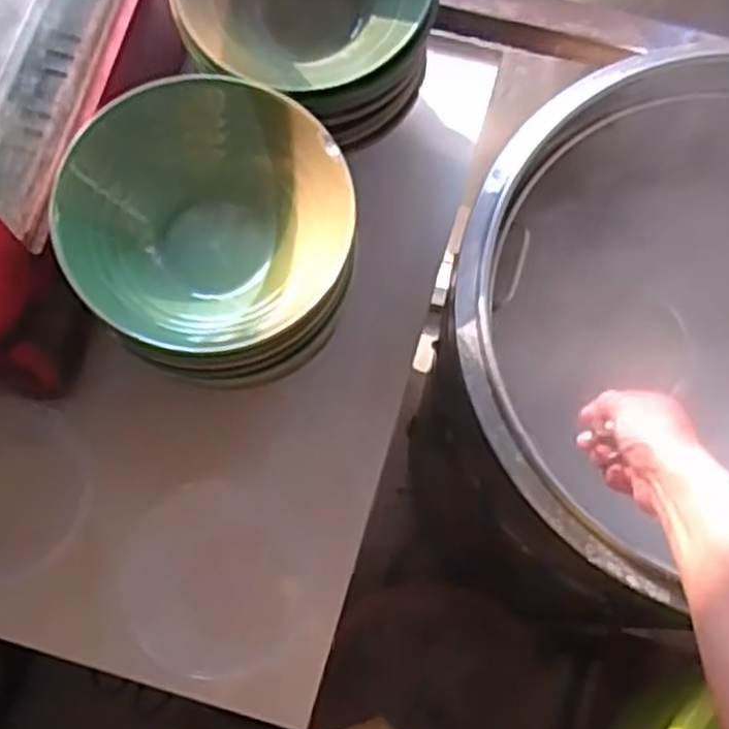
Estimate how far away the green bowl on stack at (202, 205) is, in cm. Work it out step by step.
Endpoints: (48, 222), (356, 222)
Real size ≈ 22.3 cm
Apparent size = 356 - 48 = 308 px
Focal length ≈ 820 px
Depth = focal length × real size / apparent size = 820 × 22.3 / 308 = 59.4 cm
